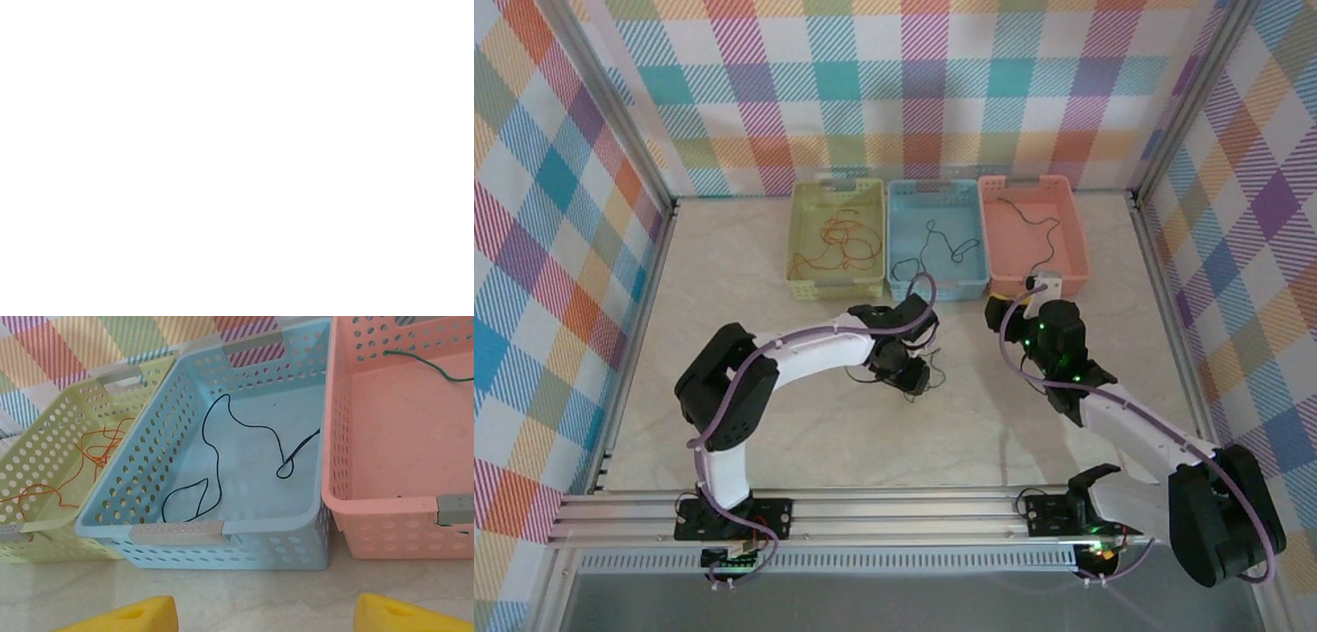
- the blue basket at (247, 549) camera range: 26 cm
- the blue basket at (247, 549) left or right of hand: left
